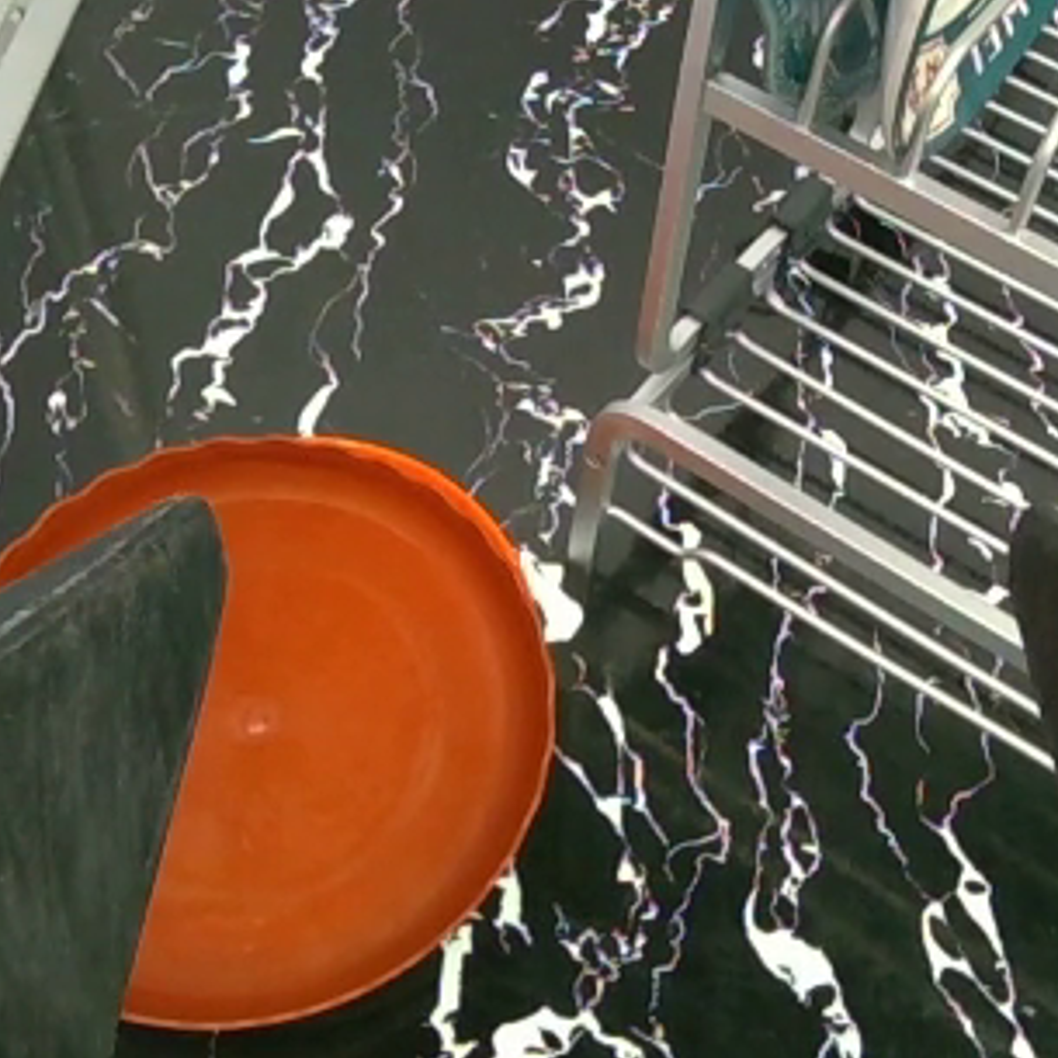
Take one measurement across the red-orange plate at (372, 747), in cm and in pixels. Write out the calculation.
True size ≈ 17.0 cm
Edges: (205, 444), (388, 980)
Size in pixels = √((388 − 205)² + (980 − 444)²) = 566 px
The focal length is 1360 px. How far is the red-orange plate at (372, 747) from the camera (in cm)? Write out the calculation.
Depth = focal length × true size ÷ size in pixels = 1360 × 17.0 ÷ 566 = 40.8 cm
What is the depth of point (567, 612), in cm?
46.6
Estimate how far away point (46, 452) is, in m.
0.482
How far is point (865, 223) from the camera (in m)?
0.605
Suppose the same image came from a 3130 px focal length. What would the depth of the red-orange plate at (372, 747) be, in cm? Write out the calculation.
Depth = focal length × true size ÷ size in pixels = 3130 × 17.0 ÷ 566 = 94.0 cm
